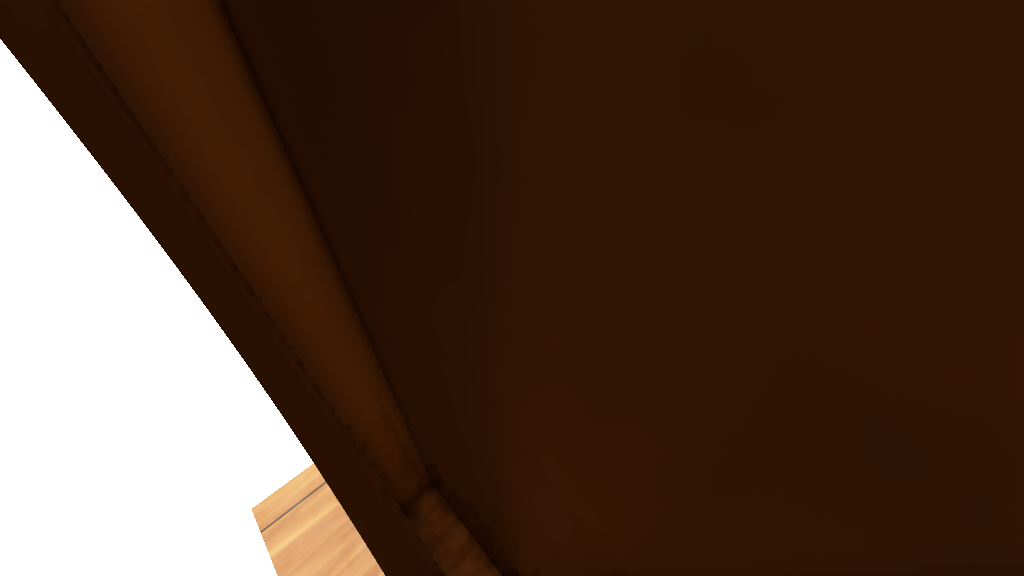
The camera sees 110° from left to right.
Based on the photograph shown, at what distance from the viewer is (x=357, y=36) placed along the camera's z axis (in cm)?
18.3

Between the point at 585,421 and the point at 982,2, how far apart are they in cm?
19.4

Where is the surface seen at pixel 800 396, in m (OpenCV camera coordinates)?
(0.084, 0.031, 0.105)

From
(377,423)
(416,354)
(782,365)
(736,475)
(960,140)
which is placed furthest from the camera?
(377,423)

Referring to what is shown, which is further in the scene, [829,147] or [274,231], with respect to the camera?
[274,231]

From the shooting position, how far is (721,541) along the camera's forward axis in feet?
0.548

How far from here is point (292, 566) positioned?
0.917 m

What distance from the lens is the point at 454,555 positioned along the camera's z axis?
3.047ft

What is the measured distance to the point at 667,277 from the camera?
0.118 m

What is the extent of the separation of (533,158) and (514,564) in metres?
0.762

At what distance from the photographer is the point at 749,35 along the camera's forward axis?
7.5 cm

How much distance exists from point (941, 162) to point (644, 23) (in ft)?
0.214

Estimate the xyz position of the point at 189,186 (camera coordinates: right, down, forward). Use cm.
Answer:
(-31.9, -10.1, 35.9)

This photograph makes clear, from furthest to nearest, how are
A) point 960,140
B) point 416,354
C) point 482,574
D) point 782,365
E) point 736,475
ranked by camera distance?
point 482,574, point 416,354, point 736,475, point 782,365, point 960,140

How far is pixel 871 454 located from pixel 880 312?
46 mm

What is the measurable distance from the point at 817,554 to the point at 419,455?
93.5 cm

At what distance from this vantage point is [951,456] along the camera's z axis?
8.5cm

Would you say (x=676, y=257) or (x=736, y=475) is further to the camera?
(x=736, y=475)

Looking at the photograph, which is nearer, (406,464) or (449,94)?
(449,94)

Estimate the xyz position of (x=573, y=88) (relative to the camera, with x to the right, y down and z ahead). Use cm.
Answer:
(1.9, -6.0, 11.0)

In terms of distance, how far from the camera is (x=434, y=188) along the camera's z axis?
7.92 inches

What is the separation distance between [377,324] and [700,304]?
18.12 inches

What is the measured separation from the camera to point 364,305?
502 mm
